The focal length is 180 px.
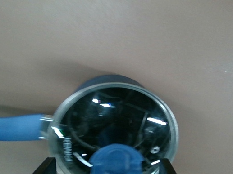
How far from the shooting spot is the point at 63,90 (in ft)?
0.998

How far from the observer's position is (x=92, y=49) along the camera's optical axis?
0.288 m

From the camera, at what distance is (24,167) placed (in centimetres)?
34.3

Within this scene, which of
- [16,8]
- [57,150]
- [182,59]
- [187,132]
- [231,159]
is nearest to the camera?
[57,150]

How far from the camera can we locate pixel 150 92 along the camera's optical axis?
0.222m

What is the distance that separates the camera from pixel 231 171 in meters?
0.378

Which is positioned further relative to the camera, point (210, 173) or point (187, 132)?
point (210, 173)

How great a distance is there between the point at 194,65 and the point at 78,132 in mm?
223

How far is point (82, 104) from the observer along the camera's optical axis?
0.747 feet

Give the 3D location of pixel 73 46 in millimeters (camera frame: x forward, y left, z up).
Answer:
(285, 69, 65)

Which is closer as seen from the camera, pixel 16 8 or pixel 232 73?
pixel 16 8

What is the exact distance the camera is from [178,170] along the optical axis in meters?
0.367

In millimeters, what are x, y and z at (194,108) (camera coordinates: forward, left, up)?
(328, -149, -41)

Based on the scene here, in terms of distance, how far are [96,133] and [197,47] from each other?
8.65 inches

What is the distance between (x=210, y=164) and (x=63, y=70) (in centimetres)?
36.2

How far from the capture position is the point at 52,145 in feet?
0.769

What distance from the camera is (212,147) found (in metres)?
0.356

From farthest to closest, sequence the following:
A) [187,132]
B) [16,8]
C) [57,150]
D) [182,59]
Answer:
[187,132] > [182,59] > [16,8] > [57,150]

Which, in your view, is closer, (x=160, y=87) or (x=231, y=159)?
(x=160, y=87)

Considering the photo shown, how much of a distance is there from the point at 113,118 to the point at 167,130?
7.6cm

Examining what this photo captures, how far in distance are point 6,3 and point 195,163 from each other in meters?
0.451

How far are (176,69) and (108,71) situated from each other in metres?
0.119

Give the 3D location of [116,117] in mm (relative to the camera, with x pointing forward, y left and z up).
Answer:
(228, 1, -41)
